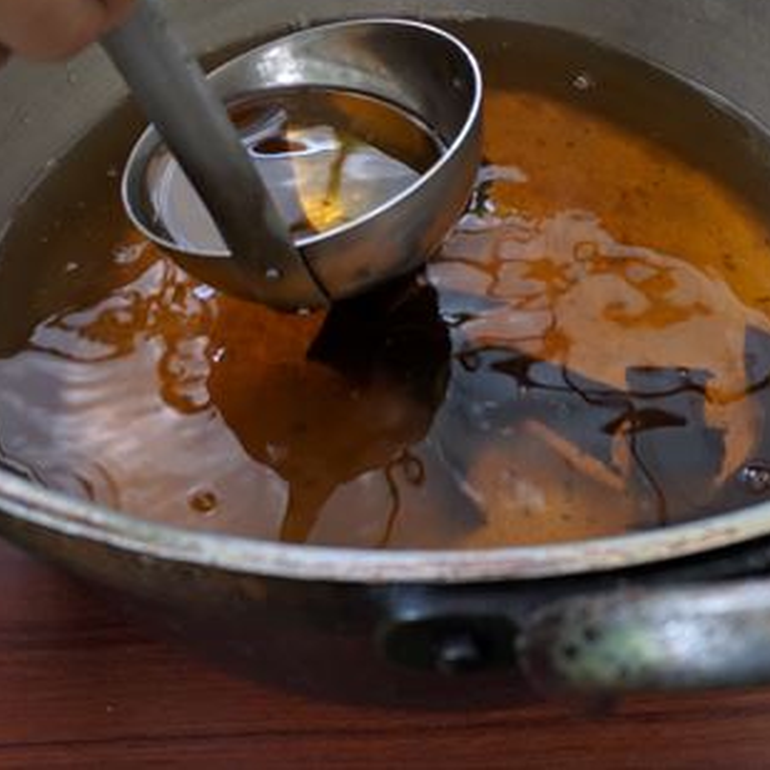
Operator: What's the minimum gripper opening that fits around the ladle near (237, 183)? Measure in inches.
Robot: Around 3.8 in, I'd say.
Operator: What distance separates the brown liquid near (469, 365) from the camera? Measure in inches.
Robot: Depth: 19.6 in.
